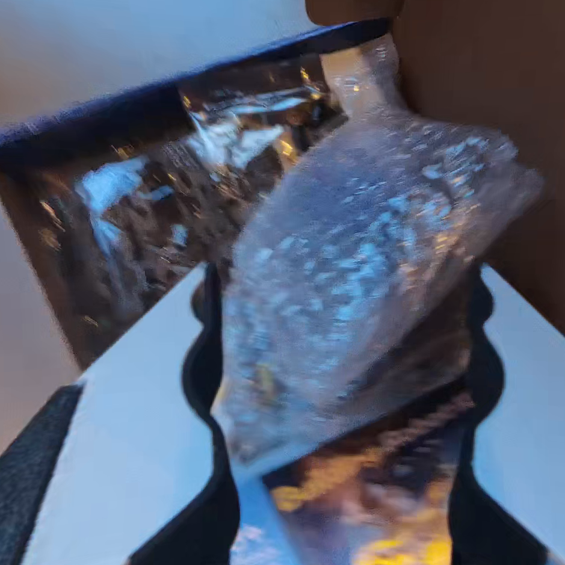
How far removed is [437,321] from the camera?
223mm

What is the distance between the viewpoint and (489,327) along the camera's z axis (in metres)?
0.099

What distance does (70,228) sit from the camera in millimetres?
270

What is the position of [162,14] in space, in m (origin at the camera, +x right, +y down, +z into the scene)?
(-0.070, -0.164, 0.327)

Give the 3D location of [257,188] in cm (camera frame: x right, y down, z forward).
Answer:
(-1.1, -4.9, 27.0)

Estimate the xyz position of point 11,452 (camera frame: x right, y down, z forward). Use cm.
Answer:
(-4.1, 2.7, 8.1)

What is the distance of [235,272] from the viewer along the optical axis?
22.6 cm

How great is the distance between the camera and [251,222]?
22.7 centimetres

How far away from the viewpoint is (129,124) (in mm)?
275

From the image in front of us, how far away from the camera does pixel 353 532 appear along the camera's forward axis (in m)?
0.216

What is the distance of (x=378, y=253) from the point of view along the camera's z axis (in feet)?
0.589

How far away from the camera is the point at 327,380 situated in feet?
0.646
